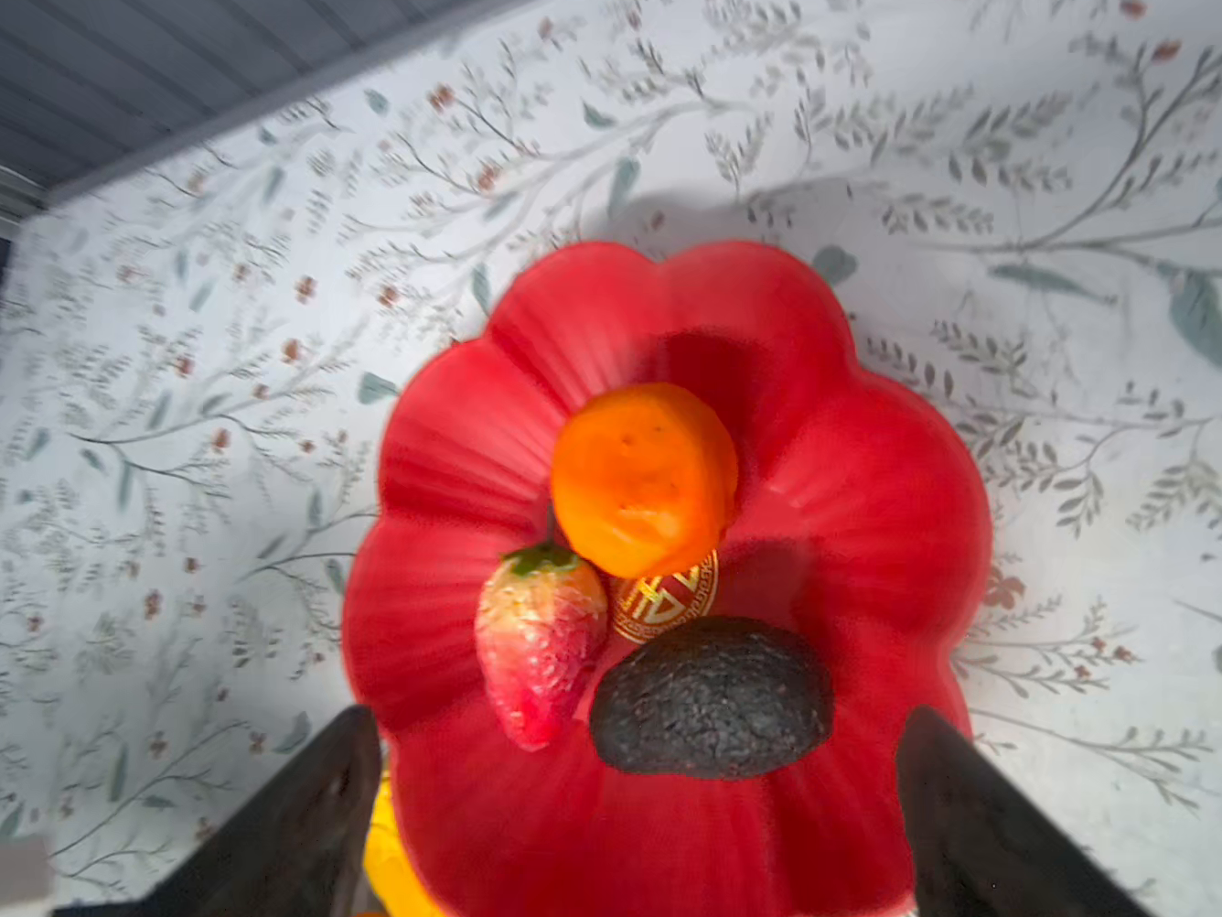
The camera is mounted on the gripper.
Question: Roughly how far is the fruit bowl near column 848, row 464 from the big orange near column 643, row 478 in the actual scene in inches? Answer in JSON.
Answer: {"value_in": 3}

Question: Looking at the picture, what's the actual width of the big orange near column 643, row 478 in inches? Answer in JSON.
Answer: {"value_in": 3}

